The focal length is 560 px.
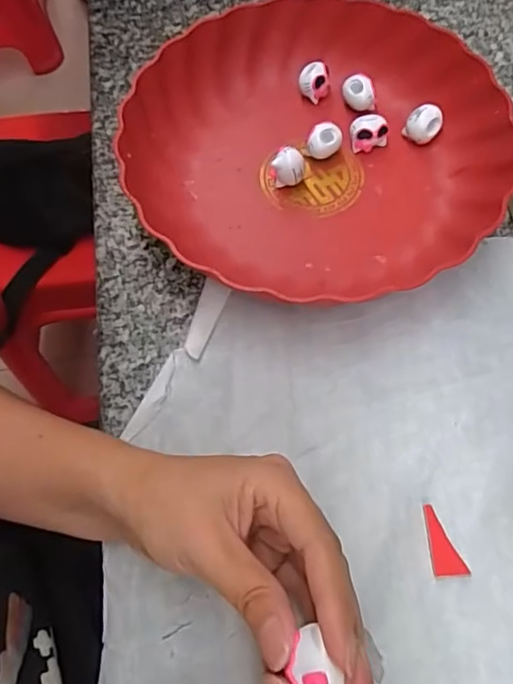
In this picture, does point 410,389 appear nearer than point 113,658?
No

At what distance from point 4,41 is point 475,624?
178.7 cm

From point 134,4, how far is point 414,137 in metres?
0.282

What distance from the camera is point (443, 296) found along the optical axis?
0.339m

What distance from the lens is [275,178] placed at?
37.1cm

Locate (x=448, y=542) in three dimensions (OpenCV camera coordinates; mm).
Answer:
(95, 98, 279)

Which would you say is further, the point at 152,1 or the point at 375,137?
the point at 152,1

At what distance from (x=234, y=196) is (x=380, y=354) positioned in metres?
0.147

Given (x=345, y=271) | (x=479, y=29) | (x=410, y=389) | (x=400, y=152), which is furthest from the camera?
(x=479, y=29)

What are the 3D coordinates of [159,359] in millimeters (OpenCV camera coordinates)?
(-58, 10, 335)

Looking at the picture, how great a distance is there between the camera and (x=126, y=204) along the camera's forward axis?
1.258 ft

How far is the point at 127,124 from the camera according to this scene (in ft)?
1.149

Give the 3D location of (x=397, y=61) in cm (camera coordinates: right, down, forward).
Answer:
(10.3, -20.5, 39.3)

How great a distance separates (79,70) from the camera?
1631 millimetres

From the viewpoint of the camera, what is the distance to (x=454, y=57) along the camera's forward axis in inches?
14.42

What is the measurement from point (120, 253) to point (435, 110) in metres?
0.236

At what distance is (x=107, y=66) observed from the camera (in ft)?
1.448

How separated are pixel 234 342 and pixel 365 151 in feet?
0.555

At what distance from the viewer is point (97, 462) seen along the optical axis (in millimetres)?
260

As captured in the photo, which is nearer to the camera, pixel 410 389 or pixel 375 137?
pixel 410 389

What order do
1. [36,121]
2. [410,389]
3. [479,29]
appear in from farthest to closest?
[36,121] > [479,29] > [410,389]

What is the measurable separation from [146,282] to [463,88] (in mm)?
251

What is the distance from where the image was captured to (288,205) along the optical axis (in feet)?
1.226
